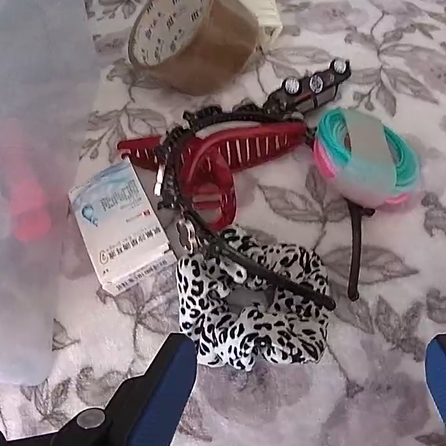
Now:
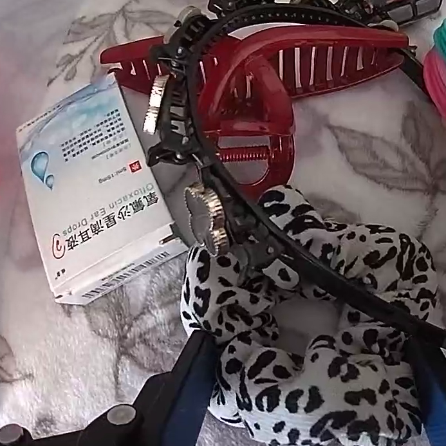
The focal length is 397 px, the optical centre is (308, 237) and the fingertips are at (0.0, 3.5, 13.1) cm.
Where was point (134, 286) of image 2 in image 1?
[145, 283]
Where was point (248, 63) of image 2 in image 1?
[207, 152]
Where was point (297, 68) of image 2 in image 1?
[238, 151]
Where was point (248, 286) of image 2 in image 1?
[219, 280]
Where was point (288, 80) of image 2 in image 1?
[233, 158]
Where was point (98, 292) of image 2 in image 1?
[125, 285]
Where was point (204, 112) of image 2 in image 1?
[183, 182]
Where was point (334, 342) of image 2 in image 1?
[269, 309]
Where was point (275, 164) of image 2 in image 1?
[224, 211]
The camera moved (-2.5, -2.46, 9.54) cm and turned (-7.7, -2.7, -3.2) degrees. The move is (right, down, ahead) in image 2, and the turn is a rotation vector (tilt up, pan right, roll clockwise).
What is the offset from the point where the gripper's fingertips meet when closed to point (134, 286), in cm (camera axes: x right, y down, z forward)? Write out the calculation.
Match in image 1: (145, 283)
Lens distortion: large, but it mostly cancels out here
With the camera's turn undone = (145, 283) rotated by (7.7, 2.7, 3.2) degrees = (166, 221)
Disparity in y = 221 - 286 = -65 px
Pixels from centre = 221 - 237 = -16 px
Depth = (focal length * move down - pixels from centre * move ahead) / disparity = (397 * (-2.46) - (-16) * 9.54) / (-65) = (-976.62 - (-152.64)) / (-65) = -823.98 / (-65) = 12.7 cm
Right of the camera: about -6.0 cm
Down from the camera: about 1.7 cm
From the fingertips = (right, down, depth) - fingertips = (-6.0, 1.7, 12.7) - (0.0, 3.5, 13.1) = (-6.0, -1.8, -0.4) cm
Between the fingers? no
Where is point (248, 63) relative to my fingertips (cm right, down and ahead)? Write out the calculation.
Match in image 1: (207, 152)
Lens distortion: too large to triangulate
Estimated depth: about 12.2 cm
Right of the camera: about -2.0 cm
Down from the camera: about -5.8 cm
From the fingertips = (right, down, depth) - fingertips = (-2.0, -5.8, 12.2) - (0.0, 3.5, 13.1) = (-2.0, -9.3, -0.9) cm
Between the fingers? no
